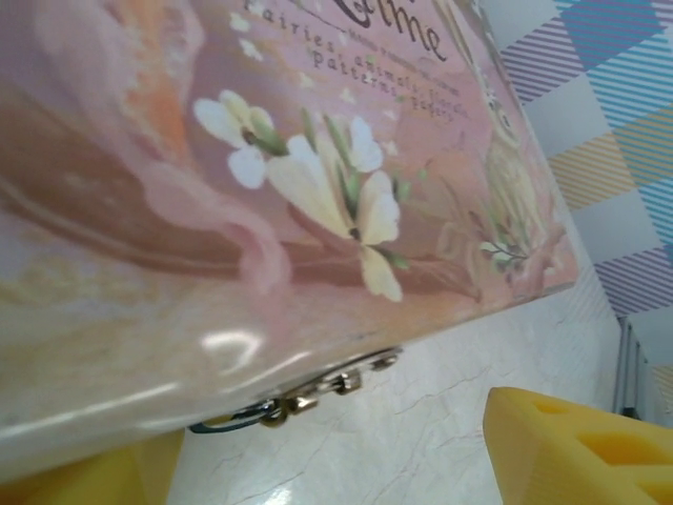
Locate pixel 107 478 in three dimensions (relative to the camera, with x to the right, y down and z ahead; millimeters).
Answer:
(-35, 35, 64)

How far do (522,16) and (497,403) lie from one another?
670 mm

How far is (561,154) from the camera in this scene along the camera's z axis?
607mm

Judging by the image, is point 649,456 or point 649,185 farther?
point 649,185

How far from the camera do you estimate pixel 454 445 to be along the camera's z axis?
8.07 inches

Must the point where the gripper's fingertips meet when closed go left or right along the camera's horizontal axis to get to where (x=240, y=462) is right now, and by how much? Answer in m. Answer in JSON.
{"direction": "left", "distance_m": 0.028}

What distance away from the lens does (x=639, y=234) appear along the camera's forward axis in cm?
57.7

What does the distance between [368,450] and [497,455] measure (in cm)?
8.6

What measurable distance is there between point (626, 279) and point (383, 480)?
0.61 m

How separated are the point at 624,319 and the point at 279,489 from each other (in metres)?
0.66

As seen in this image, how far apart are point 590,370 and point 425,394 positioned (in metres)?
0.30

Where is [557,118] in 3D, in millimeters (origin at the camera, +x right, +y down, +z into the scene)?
(332, -198, 597)

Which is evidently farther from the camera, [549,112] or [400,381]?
[549,112]

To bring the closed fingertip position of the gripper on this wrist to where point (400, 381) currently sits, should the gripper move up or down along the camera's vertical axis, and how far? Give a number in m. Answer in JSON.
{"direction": "down", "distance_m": 0.024}

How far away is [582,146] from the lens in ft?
1.93

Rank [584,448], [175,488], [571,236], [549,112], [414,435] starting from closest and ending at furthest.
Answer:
[584,448]
[175,488]
[414,435]
[571,236]
[549,112]

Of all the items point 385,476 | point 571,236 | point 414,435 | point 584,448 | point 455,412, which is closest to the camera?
point 584,448

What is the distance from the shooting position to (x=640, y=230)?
22.67 inches

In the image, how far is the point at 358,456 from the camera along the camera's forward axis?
159mm

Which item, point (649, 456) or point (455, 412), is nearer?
point (649, 456)

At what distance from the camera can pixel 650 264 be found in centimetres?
58.1

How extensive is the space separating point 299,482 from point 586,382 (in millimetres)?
354

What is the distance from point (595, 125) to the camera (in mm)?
574

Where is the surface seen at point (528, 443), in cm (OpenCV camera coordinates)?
(3.6, 3.5, 7.5)

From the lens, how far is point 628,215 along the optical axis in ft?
1.90

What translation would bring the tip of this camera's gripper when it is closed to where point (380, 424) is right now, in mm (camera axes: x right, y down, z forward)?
(20, 36, 80)

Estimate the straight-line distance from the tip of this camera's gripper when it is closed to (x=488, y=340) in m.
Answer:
0.20
